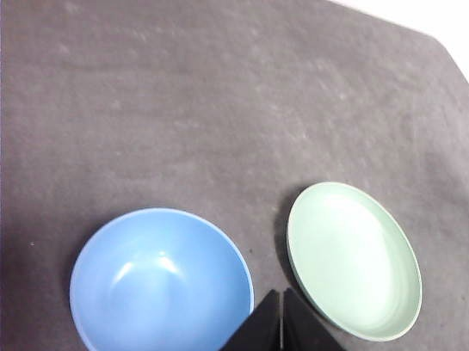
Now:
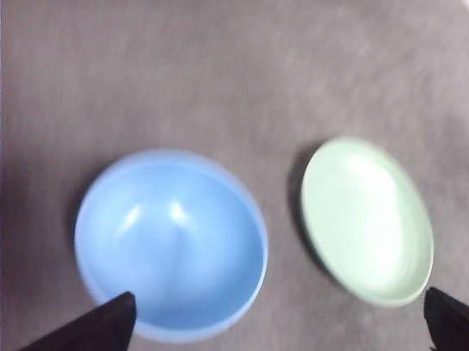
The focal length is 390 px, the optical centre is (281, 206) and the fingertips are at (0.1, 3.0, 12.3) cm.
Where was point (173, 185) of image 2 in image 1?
[163, 237]
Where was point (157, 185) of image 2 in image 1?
[147, 238]
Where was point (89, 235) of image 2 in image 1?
[83, 291]
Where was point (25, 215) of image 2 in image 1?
[25, 277]
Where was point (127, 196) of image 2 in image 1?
[120, 251]
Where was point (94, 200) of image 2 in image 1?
[87, 256]
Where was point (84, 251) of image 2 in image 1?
[78, 308]
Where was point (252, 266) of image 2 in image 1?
[239, 312]
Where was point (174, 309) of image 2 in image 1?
out of view
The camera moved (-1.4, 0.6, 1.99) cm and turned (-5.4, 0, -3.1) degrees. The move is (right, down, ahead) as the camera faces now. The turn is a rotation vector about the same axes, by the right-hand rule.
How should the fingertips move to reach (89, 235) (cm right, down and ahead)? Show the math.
Match in image 1: (83, 291)
Lens distortion: small
Corrected for the turn = (83, 291) rotated by (5.4, 0, 3.1) degrees = (83, 243)
Parallax in y = 243 - 235 = 8 px, too small to triangulate
Depth ≈ 26.2 cm
Right of the camera = (x - centre x) * depth / focal length = (89 - 281) * 26.2 / 390 = -12.9 cm
Down from the camera = (y - centre y) * depth / focal length = (235 - 206) * 26.2 / 390 = 1.9 cm
From the fingertips = (right, down, depth) - fingertips = (-12.9, 1.9, 26.2) - (0.1, 3.0, 12.3) = (-13.0, -1.1, 13.9) cm
Between the fingers? no
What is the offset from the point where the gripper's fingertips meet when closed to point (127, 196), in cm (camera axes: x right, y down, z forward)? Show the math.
Match in image 1: (120, 251)
Lens distortion: small
Corrected for the turn = (120, 251) rotated by (5.4, 0, 3.1) degrees = (120, 205)
Parallax in y = 205 - 196 = 9 px, too small to triangulate
Depth ≈ 30.1 cm
Right of the camera = (x - centre x) * depth / focal length = (127 - 281) * 30.1 / 390 = -11.9 cm
Down from the camera = (y - centre y) * depth / focal length = (196 - 206) * 30.1 / 390 = -0.8 cm
From the fingertips = (right, down, depth) - fingertips = (-11.9, -0.8, 30.1) - (0.1, 3.0, 12.3) = (-12.0, -3.8, 17.8) cm
Between the fingers? no
